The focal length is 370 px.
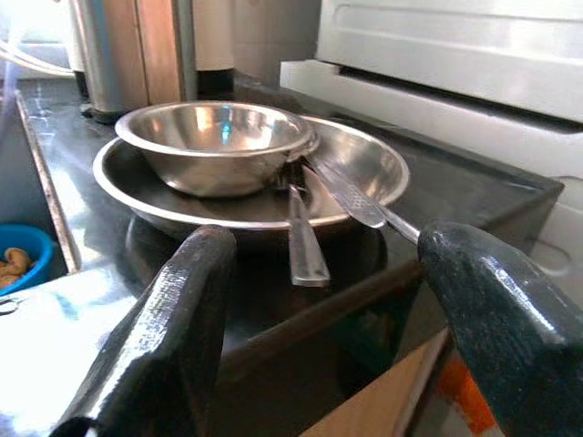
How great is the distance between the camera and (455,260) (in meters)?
0.081

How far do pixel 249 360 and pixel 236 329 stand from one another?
12 millimetres

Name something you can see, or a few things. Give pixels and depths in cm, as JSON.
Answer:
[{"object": "wide steel pan", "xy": [364, 163], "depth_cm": 24.5}, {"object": "steel bowl", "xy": [213, 140], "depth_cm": 25.6}]

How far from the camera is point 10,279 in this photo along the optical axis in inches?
17.01

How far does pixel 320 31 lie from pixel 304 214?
453 millimetres

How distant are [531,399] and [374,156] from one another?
194 mm

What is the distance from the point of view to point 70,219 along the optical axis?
20.0cm

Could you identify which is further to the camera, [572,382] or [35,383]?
[35,383]

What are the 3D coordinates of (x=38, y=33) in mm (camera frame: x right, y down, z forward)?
(-308, -220, 442)

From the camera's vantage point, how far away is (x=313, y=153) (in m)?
0.252

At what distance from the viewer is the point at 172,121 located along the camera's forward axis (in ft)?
0.819

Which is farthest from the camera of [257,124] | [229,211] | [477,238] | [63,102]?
[63,102]

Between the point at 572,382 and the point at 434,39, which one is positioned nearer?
the point at 572,382

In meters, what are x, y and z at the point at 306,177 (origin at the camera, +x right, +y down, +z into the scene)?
(0.010, -0.023, 0.236)

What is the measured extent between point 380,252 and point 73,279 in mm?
144

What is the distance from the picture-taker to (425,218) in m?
0.226

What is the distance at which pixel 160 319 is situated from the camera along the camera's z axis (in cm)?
6.1

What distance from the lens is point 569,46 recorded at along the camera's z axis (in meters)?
0.306
